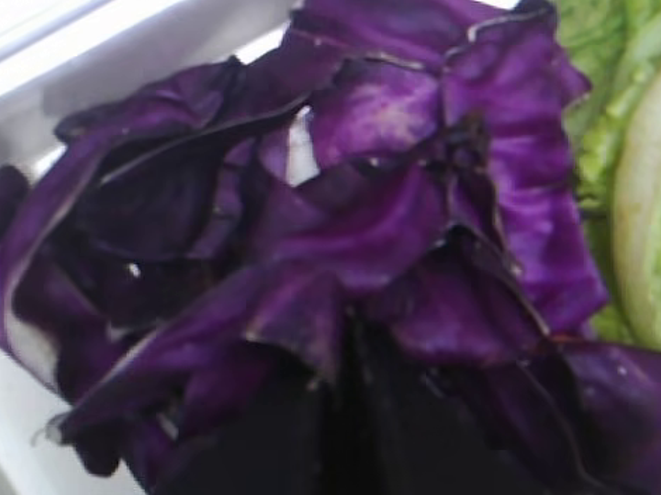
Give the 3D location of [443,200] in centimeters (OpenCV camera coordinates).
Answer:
(1.9, -0.8, 11.5)

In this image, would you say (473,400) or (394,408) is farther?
(473,400)

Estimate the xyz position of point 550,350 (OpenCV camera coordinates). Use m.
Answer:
(0.038, 0.018, 0.119)

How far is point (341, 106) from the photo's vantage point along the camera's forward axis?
0.128m

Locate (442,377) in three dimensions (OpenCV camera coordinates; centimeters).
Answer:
(2.1, 2.4, 12.8)

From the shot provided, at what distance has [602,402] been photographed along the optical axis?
0.118 m

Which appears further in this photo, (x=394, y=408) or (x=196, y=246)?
(x=196, y=246)

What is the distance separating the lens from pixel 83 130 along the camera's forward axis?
11.9 cm

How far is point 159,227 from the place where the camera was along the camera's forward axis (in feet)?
0.393

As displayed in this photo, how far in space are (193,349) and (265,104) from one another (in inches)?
1.84

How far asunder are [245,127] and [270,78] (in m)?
0.011

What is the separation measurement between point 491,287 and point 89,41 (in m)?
0.077

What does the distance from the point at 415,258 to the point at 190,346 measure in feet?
0.124

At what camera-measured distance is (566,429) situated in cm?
12.1

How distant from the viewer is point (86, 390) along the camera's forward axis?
0.115 m

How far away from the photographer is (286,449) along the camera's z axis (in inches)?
3.11

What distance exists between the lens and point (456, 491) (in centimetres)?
6.9

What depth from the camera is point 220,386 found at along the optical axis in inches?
4.09

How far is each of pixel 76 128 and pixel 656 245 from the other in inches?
4.01

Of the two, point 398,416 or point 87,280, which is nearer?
point 398,416

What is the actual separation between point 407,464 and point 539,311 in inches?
2.23
